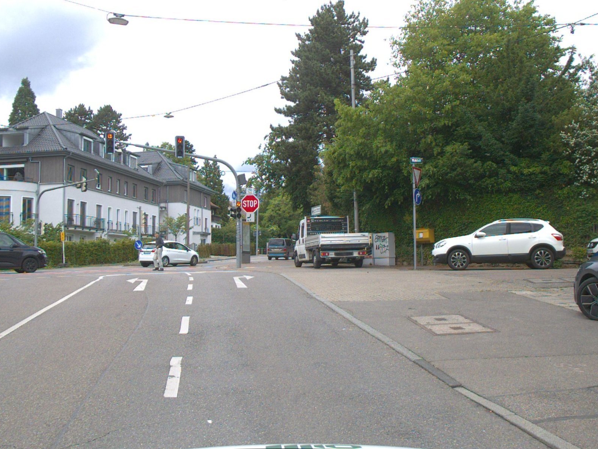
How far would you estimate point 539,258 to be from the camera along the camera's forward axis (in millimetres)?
19694

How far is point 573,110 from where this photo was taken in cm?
2111

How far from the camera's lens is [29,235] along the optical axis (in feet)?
167

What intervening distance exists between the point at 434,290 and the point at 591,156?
37.0 feet

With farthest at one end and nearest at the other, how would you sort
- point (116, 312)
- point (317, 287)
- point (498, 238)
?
point (498, 238) → point (317, 287) → point (116, 312)

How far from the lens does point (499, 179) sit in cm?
2311

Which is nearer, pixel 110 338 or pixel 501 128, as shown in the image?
pixel 110 338

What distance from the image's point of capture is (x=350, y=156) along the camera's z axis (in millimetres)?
25718

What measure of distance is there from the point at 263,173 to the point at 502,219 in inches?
931

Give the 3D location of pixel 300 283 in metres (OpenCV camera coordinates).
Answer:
(0.04, 1.43, 15.35)

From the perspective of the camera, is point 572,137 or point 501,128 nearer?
point 572,137

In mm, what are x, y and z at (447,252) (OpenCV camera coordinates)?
(4999, 907, 20510)

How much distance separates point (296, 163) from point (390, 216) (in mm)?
13579

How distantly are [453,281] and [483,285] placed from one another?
1.08 m

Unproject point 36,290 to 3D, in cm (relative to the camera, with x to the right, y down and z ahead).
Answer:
(-674, 162, 1530)

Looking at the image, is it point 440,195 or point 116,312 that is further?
point 440,195

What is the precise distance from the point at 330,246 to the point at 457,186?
540 cm

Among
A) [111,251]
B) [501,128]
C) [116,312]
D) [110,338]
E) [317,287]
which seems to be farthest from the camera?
[111,251]

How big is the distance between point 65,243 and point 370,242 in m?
29.3

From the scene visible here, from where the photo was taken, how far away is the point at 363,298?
39.9 feet

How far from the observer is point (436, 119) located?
78.9ft

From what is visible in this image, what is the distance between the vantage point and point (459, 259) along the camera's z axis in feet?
66.8

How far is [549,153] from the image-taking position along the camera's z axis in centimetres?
2182
